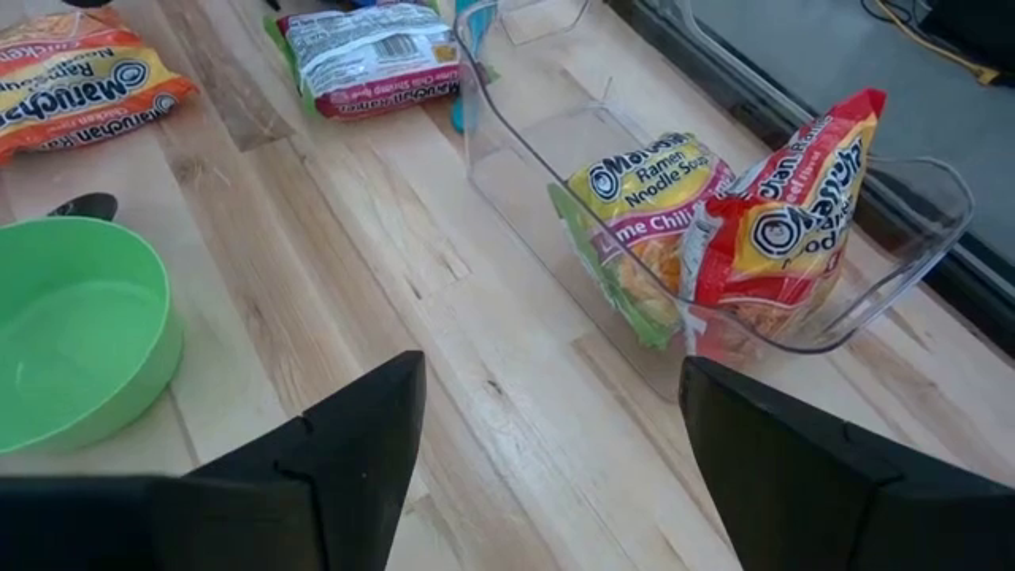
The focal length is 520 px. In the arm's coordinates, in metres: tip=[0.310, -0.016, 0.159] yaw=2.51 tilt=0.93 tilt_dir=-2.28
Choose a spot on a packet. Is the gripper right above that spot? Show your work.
Packet: at (89, 86)
Spot straight below the gripper: (496, 512)
Gap right in the picture ≈ -0.270 m
Gap up in the picture ≈ 0.247 m
Picture right, in the arm's axes = (cos(yaw), sin(yaw)) = (cos(2.51), sin(2.51)) = (-0.807, 0.590)
Picture up, in the arm's axes = (-sin(yaw), cos(yaw)) = (-0.590, -0.807)
Move = gap right × picture right + gap up × picture up = -0.270 × (-0.807, 0.590) + 0.247 × (-0.590, -0.807) = (0.072, -0.359) m
Target = tip + move = (0.310, -0.016) + (0.072, -0.359) = (0.382, -0.375) m
Distance to move = √(0.072² + (-0.359)²) = 0.366 m
Lined up (within 0.02 m)? 0.366 ≥ 0.02, so no
